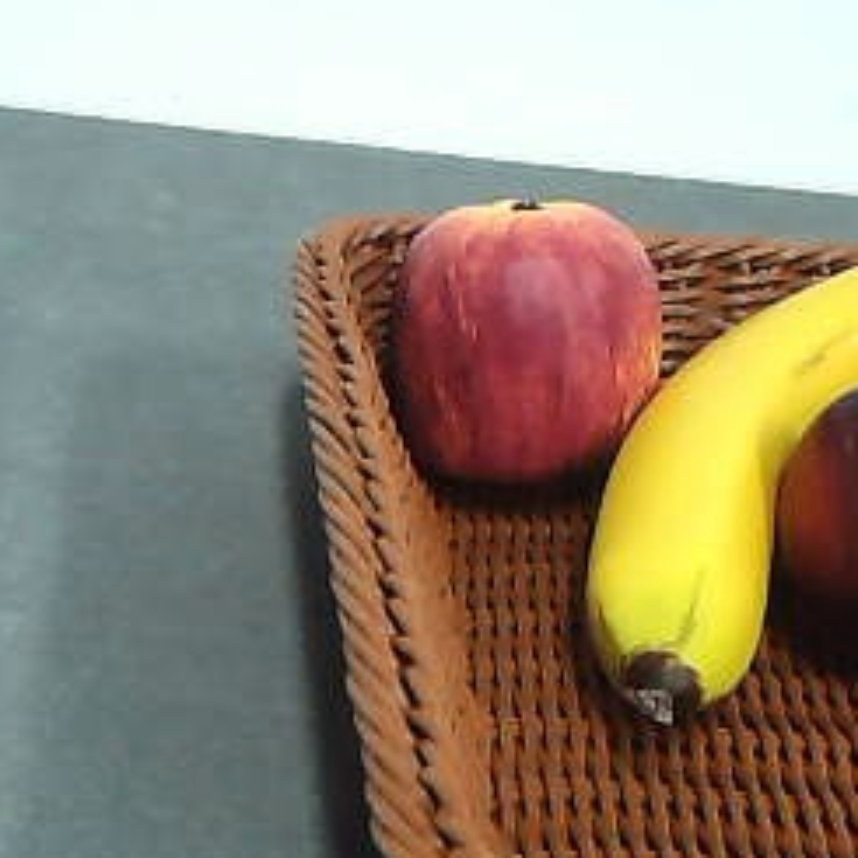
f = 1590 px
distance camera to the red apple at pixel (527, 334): 15 in
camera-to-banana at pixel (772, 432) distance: 15 in
